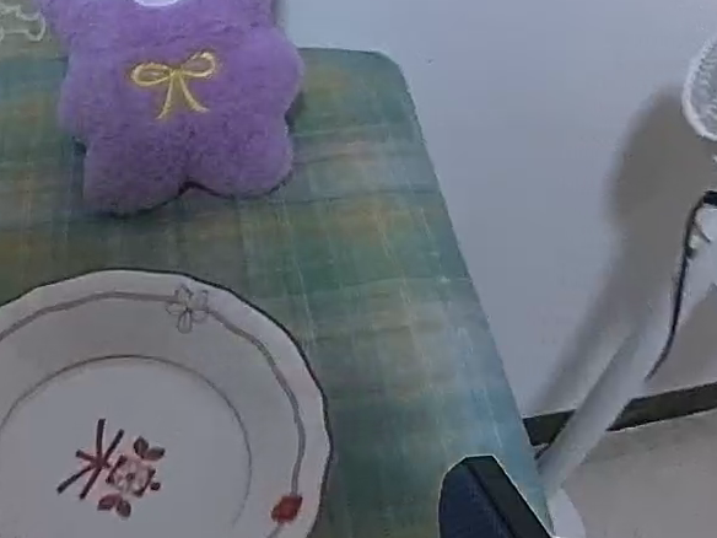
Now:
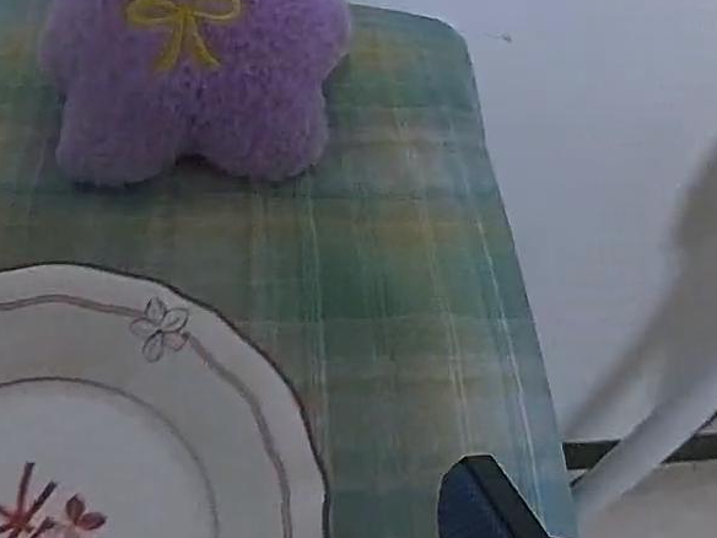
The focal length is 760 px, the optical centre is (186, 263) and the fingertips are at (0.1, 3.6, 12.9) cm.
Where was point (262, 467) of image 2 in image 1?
[277, 396]
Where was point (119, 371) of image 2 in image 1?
[161, 343]
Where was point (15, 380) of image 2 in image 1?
[82, 361]
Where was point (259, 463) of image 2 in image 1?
[275, 393]
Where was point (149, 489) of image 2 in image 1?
[194, 424]
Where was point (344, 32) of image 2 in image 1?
[298, 74]
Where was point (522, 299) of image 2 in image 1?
[459, 263]
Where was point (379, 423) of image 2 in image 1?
[359, 362]
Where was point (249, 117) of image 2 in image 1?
[232, 148]
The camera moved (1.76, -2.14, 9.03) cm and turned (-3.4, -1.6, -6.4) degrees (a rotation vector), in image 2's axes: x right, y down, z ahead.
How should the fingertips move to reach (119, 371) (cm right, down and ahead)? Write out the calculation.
In image 1: (161, 343)
Lens distortion: small
With the camera's turn undone = (161, 343) rotated by (3.4, 1.6, 6.4) degrees = (176, 296)
Shift in y = 296 - 371 = -75 px
Pixels from centre = 296 - 263 = 33 px
Depth = (focal length * move down - pixels from centre * move ahead) / shift = (760 * (-2.14) - 33 * 9.03) / (-75) = (-1626.4 - 297.99) / (-75) = -1924.39 / (-75) = 25.7 cm
Right of the camera = (x - centre x) * depth / focal length = (119 - 186) * 25.7 / 760 = -2.3 cm
Down from the camera = (y - centre y) * depth / focal length = (371 - 263) * 25.7 / 760 = 3.7 cm
From the fingertips = (right, down, depth) - fingertips = (-2.3, 3.7, 25.7) - (0.1, 3.6, 12.9) = (-2.4, 0.1, 12.8) cm
If I closed now, would that point be between the fingertips? no
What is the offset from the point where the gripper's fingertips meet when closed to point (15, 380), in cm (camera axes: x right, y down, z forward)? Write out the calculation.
In image 1: (82, 361)
Lens distortion: small
With the camera's turn undone = (82, 361) rotated by (3.4, 1.6, 6.4) degrees = (96, 304)
Shift in x = 96 - 15 = 81 px
Pixels from centre = 96 - 186 = -90 px
Depth = (focal length * move right - pixels from centre * move ahead) / shift = (760 * 1.76 - (-90) * 9.03) / 81 = (1337.6 - (-812.7)) / 81 = 2150.3 / 81 = 26.5 cm
Right of the camera ~ -6.1 cm
Down from the camera ~ 4.2 cm
From the fingertips = (right, down, depth) - fingertips = (-6.1, 4.2, 26.5) - (0.1, 3.6, 12.9) = (-6.2, 0.6, 13.6) cm
If I closed now, would that point be between the fingertips? no
